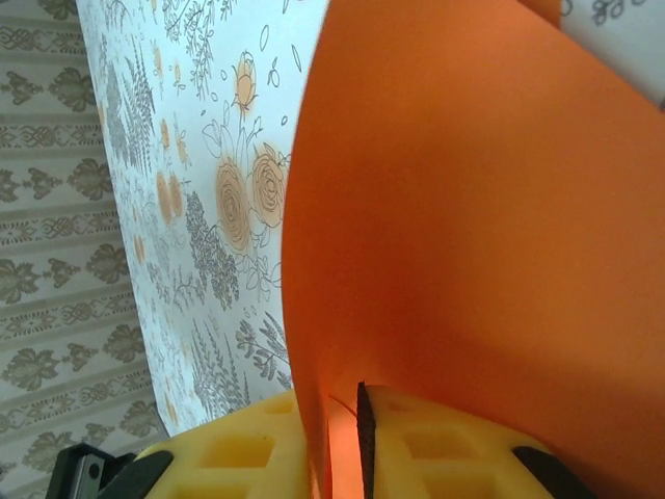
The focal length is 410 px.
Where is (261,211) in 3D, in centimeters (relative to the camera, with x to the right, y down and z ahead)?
(-2.8, -1.4, 15.4)

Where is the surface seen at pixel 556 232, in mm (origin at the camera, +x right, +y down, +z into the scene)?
(32, -2, 59)

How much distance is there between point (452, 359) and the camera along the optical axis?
80 millimetres

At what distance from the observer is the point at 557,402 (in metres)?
0.063

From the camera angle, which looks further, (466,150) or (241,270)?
(241,270)

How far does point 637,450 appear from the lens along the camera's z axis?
0.181 feet

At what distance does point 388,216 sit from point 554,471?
0.168 feet

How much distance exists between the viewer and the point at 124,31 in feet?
1.027

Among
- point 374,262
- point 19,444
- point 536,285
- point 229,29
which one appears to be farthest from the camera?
point 19,444

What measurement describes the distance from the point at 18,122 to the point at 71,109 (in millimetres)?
73

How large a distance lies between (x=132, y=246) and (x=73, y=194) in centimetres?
21.6

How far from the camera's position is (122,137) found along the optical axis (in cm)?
42.2

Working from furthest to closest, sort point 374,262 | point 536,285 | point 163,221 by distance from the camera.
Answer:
point 163,221 → point 374,262 → point 536,285

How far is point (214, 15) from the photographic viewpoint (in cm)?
15.7

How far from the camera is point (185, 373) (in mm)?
364

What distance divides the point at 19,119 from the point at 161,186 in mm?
477

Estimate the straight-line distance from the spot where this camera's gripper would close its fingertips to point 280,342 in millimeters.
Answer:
73

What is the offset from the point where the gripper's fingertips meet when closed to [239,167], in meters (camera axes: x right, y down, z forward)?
(-0.040, -0.069, 0.071)

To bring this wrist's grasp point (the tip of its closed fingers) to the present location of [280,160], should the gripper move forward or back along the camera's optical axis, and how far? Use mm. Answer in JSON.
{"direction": "forward", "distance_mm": 40}

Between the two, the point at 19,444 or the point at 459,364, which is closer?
the point at 459,364

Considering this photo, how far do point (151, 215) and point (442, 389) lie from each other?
33.7 centimetres

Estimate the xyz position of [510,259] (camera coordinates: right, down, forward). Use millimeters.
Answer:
(29, 2, 66)

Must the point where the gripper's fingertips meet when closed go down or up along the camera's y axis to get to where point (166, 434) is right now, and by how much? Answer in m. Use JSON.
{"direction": "down", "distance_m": 0.270}

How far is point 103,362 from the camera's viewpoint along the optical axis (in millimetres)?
679

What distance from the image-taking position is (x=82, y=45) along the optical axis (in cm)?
63.6

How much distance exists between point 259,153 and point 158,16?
142 mm
